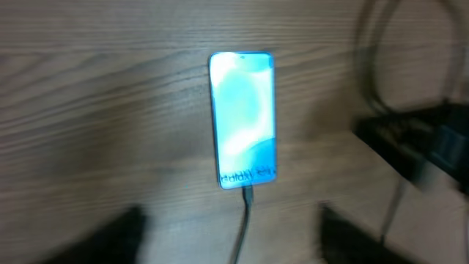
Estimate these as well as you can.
In this image, how far are the gripper's fingertips from the phone @ (x=242, y=70)? Use a full sentence. -> The distance from the fingertips to the phone @ (x=242, y=70) is 205 mm.
